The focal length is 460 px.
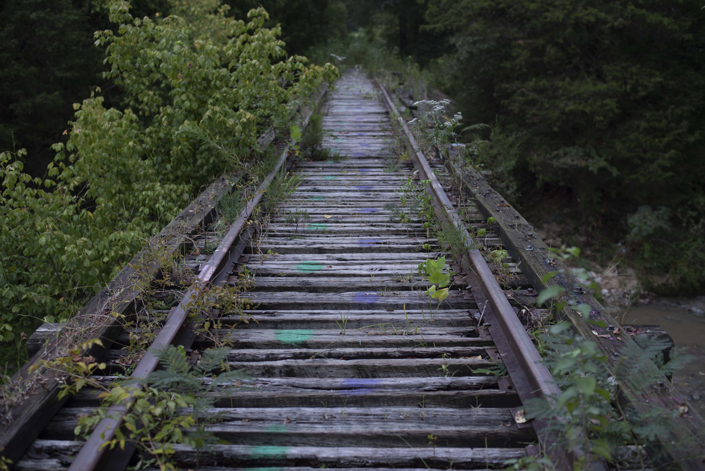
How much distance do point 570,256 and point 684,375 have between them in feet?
21.8

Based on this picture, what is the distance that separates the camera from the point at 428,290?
3.38m

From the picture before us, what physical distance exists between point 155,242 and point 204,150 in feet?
8.40

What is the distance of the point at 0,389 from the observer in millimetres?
2180

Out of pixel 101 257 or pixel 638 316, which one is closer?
pixel 101 257

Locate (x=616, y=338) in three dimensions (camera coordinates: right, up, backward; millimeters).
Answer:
(1507, -587, -2627)

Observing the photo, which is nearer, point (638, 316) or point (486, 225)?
point (486, 225)

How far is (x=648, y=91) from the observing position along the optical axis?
11.7 metres

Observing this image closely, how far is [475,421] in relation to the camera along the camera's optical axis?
2.36m

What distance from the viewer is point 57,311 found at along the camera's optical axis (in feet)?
17.9

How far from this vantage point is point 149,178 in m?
6.41

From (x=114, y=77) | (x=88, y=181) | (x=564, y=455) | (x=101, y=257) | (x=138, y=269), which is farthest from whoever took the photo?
(x=114, y=77)

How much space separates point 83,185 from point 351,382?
8790mm

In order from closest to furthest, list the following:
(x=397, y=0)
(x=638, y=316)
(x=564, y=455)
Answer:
(x=564, y=455)
(x=638, y=316)
(x=397, y=0)

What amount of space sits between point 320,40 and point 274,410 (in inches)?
957

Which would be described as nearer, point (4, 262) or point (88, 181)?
point (4, 262)

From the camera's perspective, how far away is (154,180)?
21.0 feet

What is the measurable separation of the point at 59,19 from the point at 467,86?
38.0 feet

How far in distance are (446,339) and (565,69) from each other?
12.9 meters

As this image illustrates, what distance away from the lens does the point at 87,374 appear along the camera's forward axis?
2500 mm

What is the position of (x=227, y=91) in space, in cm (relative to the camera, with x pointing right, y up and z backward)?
(-169, 195, -623)

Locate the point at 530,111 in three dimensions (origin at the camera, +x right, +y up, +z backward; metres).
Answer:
(5.00, 3.50, -12.94)

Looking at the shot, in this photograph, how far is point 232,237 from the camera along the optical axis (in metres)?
4.06
